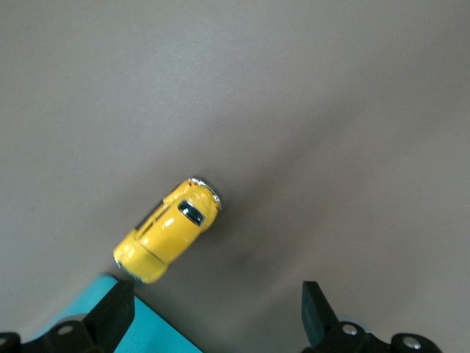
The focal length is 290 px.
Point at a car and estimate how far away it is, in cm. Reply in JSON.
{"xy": [169, 232], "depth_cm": 23.6}
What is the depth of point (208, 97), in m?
0.252
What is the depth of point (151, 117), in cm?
24.9
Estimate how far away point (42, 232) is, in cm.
25.8
